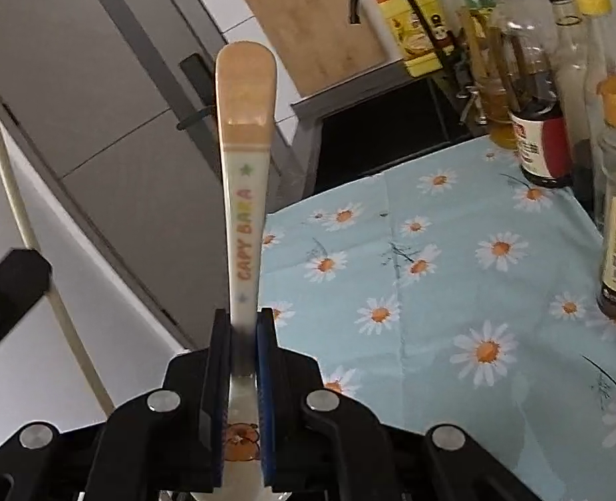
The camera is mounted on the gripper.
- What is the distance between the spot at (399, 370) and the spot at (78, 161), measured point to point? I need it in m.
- About 1.368 metres apart.
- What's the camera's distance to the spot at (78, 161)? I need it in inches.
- About 50.8 inches.
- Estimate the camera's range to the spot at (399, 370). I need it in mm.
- That's 371 millimetres.
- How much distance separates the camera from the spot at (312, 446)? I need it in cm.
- The spot at (312, 446) sits about 7.5 centimetres away.
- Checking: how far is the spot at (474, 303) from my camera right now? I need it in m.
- The depth is 0.387 metres.
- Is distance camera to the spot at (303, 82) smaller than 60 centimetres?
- No
